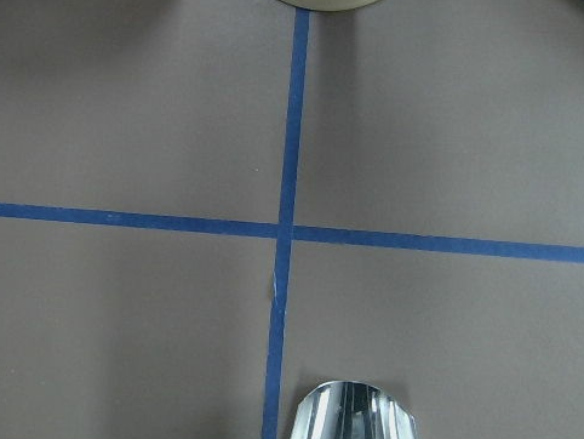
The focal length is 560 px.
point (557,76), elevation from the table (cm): 0.0
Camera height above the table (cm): 38.3
